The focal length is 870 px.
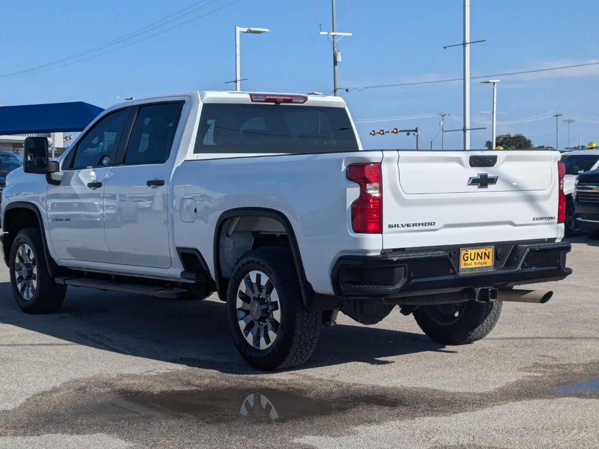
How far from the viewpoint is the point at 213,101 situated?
738cm

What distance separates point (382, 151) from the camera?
547 cm

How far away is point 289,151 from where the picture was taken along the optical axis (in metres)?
7.68

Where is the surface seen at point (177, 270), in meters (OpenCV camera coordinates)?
(-1.01, 0.38, 7.15)

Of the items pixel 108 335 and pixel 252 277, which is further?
pixel 108 335

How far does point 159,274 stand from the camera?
289 inches

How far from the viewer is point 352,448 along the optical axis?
4.53 m

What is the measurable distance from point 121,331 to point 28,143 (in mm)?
2101

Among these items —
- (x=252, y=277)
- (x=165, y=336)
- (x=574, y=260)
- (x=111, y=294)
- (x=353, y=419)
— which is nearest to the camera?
(x=353, y=419)

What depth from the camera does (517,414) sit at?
5.15 m

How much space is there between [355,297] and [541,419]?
4.41ft

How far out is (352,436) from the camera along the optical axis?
4730mm

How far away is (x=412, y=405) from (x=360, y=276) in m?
0.87

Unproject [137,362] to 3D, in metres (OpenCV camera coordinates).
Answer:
(-1.25, 1.06, 6.65)

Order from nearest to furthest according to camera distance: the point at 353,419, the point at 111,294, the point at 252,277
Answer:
1. the point at 353,419
2. the point at 252,277
3. the point at 111,294

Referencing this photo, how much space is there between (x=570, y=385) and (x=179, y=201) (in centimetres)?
325

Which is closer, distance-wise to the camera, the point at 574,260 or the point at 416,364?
the point at 416,364

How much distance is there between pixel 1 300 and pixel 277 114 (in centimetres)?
428

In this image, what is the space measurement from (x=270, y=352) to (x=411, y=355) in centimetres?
133

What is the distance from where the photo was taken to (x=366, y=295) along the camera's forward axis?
554 cm

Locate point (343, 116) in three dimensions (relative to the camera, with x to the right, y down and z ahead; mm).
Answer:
(412, -1008, 8143)

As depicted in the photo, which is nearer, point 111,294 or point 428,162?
point 428,162

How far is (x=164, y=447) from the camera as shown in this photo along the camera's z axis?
15.0 ft
